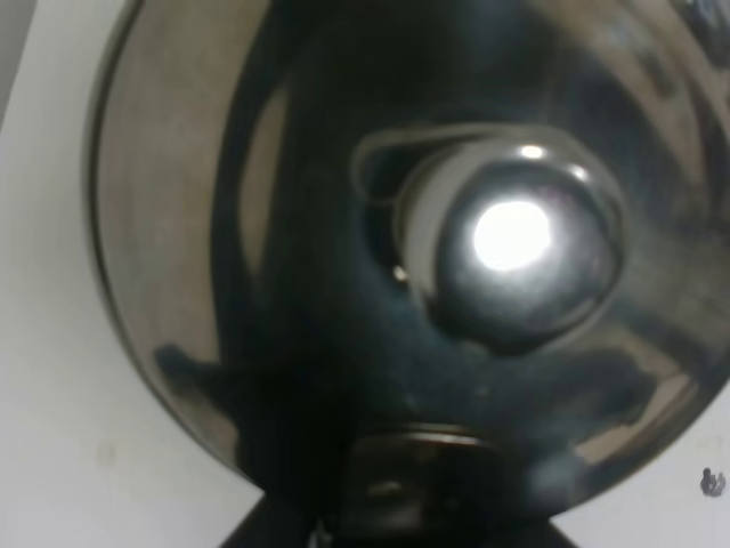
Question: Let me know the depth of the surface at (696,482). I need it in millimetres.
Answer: 292 millimetres.

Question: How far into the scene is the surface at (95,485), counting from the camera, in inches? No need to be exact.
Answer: 13 inches.

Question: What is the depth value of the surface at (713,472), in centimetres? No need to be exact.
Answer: 29 centimetres.

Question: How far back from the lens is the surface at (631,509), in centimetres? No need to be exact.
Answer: 30 centimetres.

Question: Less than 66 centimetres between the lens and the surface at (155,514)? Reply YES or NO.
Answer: YES.

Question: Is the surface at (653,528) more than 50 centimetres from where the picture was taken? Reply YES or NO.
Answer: NO.

